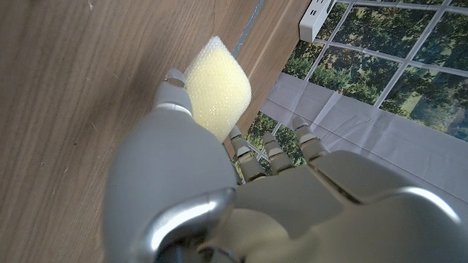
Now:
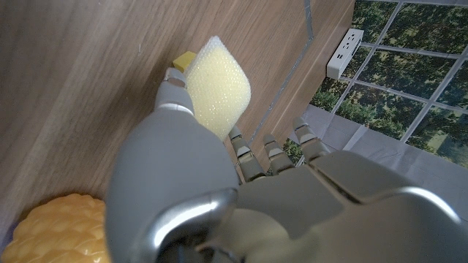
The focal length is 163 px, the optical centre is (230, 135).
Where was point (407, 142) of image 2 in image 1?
[381, 106]
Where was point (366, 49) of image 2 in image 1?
[343, 6]
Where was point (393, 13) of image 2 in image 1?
out of view
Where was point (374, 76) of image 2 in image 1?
[350, 36]
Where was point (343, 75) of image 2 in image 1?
[317, 37]
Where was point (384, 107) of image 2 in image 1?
[359, 70]
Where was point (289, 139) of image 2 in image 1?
[261, 113]
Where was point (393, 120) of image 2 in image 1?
[368, 84]
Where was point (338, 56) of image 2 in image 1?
[312, 12]
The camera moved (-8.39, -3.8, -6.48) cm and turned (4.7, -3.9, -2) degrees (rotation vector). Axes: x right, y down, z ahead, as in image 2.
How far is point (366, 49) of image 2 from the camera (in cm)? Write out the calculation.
Same point in image 1: (343, 6)
Lens distortion: small, but non-square pixels can throw off triangulation
Depth by eye ≈ 59.1 cm
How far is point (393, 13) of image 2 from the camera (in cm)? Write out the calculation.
Same point in image 1: out of view, so can't triangulate
Depth by eye ≈ 55.7 cm
